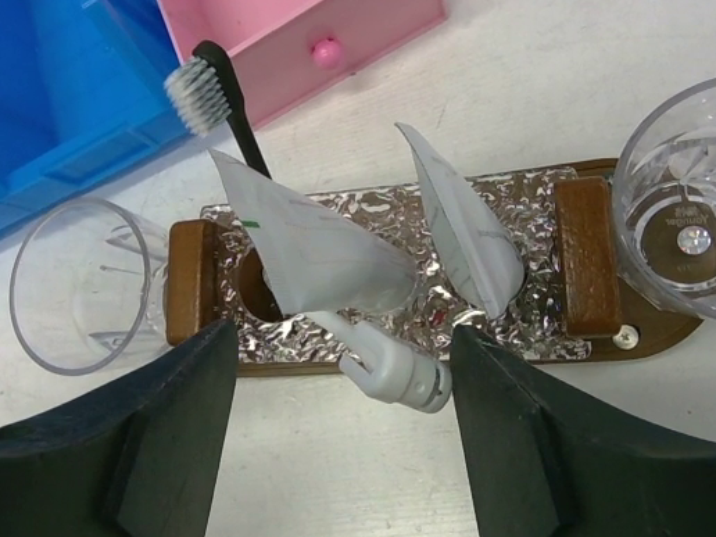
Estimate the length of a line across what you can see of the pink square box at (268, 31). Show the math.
Physical span ≈ 15.3 cm
Endpoints: (169, 31), (423, 31)
Span in pixels = 423 - 169 = 254 px
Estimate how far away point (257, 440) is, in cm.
33.9
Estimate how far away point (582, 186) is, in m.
0.20
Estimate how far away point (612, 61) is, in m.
0.30
